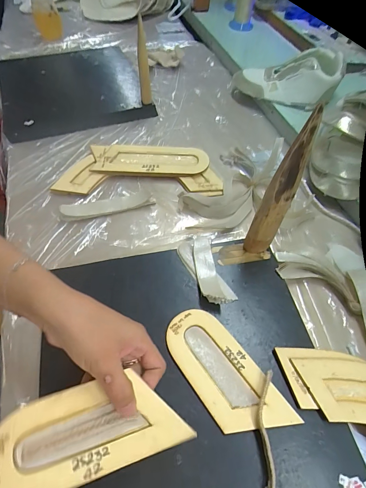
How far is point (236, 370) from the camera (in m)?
0.312
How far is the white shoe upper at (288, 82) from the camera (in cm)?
62.8
